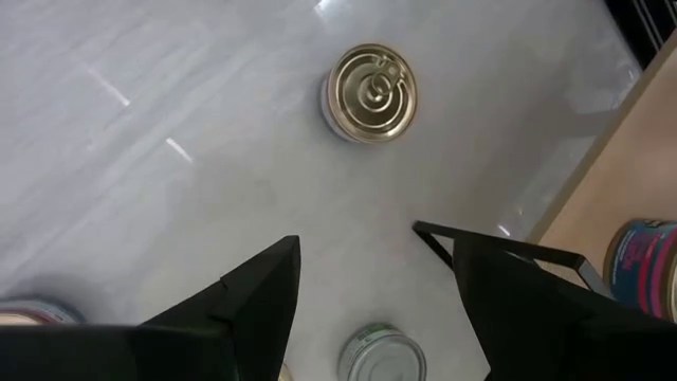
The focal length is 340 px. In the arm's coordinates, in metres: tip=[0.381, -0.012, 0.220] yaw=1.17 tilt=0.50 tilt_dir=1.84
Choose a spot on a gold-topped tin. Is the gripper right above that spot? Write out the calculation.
Gold-topped tin: pixel (370, 96)
Going straight down, the gripper lands at: (259, 204)
Gap right in the picture: about 0.088 m
Gap up in the picture: about 0.094 m
Picture right, in the arm's axes = (cos(yaw), sin(yaw)) = (cos(1.17), sin(1.17)) = (0.390, 0.921)
Picture up, in the arm's axes = (-sin(yaw), cos(yaw)) = (-0.921, 0.390)
Move = gap right * picture right + gap up * picture up = 0.088 * (0.390, 0.921) + 0.094 * (-0.921, 0.390) = (-0.052, 0.118) m
Target = tip + move = (0.381, -0.012) + (-0.052, 0.118) = (0.329, 0.106) m
Length of the move = sqrt((-0.052)^2 + 0.118^2) = 0.129 m
Lined up (within 0.02 m)? 0.129 >= 0.02, so no
